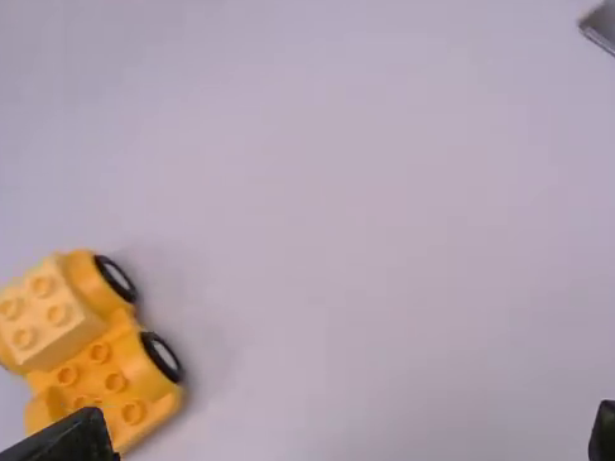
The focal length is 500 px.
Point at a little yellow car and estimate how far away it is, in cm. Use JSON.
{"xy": [120, 385], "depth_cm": 20.8}
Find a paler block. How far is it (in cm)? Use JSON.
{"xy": [47, 312], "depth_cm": 20.4}
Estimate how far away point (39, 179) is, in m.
0.28
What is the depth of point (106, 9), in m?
0.33
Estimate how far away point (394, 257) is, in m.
0.24
